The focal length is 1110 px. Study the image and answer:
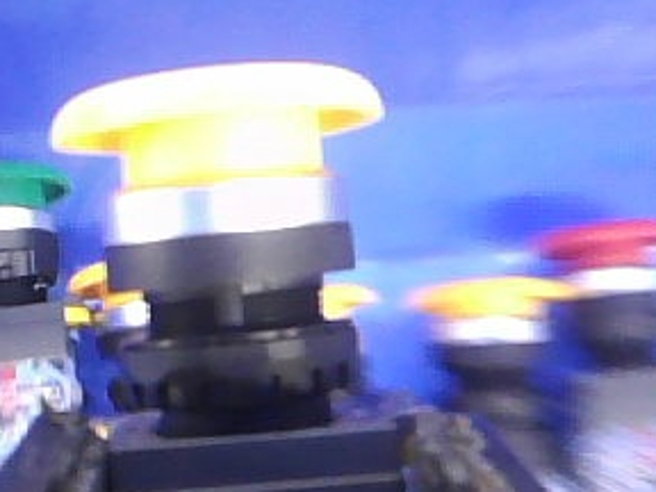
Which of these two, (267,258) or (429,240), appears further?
(429,240)

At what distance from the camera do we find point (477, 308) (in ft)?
0.929

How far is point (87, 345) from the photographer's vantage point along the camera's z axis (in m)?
0.286

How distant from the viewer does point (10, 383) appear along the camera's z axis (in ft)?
0.890

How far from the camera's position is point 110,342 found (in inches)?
11.01

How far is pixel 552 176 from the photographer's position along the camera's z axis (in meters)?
0.324

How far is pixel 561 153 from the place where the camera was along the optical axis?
0.325 metres

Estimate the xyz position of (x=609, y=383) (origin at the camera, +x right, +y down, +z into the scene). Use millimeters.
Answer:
(70, 34, 284)

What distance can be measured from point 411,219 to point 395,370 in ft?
0.142

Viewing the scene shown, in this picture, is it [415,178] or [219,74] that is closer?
[219,74]

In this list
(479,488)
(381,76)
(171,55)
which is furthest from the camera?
(381,76)

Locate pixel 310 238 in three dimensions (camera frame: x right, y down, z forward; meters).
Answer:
(-0.002, -0.001, 0.109)

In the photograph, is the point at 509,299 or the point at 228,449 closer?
the point at 228,449

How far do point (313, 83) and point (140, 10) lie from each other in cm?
15.9

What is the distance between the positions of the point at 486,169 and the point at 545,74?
0.031m

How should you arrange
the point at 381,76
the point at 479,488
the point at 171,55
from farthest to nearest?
the point at 381,76 → the point at 171,55 → the point at 479,488

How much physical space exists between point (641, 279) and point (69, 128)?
0.668 feet

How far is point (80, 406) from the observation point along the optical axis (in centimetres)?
27.4

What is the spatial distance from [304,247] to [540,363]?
19.1cm

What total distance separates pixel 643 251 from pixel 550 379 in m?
0.040

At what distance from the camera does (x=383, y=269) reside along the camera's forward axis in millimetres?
315

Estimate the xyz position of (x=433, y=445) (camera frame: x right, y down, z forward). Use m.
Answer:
(0.010, 0.019, 0.108)

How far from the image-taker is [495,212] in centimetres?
32.1
